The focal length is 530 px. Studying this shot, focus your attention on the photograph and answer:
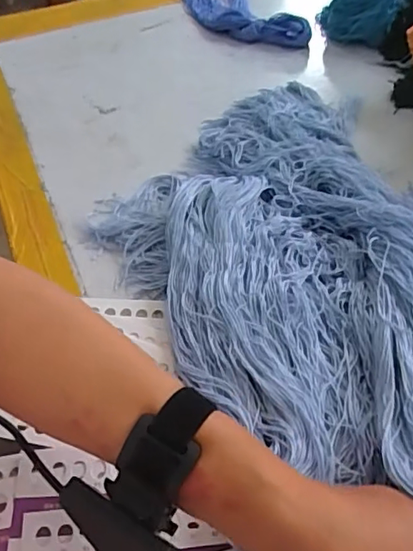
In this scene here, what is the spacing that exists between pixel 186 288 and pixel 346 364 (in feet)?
0.456

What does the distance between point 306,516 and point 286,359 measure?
0.140 meters

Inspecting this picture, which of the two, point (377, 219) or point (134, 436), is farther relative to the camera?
point (377, 219)

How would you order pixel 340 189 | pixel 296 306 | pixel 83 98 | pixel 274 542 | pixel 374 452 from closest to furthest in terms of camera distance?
pixel 274 542 < pixel 374 452 < pixel 296 306 < pixel 340 189 < pixel 83 98

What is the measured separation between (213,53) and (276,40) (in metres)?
0.086

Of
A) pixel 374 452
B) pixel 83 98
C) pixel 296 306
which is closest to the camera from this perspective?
pixel 374 452

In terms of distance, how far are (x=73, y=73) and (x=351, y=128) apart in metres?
0.359

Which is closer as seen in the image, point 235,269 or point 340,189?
point 235,269

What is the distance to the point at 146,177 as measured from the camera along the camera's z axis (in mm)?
557

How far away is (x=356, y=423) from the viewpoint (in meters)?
0.350

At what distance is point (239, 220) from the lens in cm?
46.2

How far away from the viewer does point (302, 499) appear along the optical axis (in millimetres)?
251

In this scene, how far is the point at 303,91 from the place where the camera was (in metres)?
0.650

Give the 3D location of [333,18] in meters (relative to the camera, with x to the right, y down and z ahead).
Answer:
(0.170, -0.343, 0.718)

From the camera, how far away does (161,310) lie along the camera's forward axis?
0.444m

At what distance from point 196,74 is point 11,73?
0.250 meters

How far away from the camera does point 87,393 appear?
270 millimetres

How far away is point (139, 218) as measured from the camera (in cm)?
50.3

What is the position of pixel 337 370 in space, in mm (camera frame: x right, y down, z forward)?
(93, 67, 372)

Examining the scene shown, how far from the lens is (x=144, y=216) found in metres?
0.506

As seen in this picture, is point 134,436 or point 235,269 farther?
point 235,269

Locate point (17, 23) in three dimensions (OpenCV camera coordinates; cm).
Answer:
(-28.5, -37.9, 80.9)

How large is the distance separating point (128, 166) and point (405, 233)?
0.991 ft
